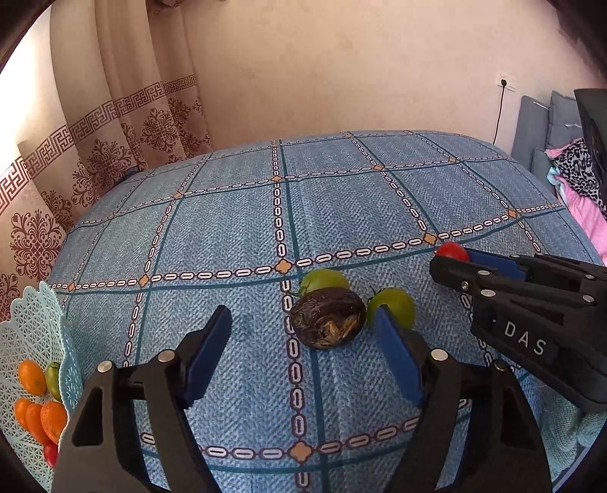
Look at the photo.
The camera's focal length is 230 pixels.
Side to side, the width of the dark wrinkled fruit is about 4 centimetres.
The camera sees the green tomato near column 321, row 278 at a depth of 14 centimetres.
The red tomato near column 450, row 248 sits 14 centimetres from the camera.
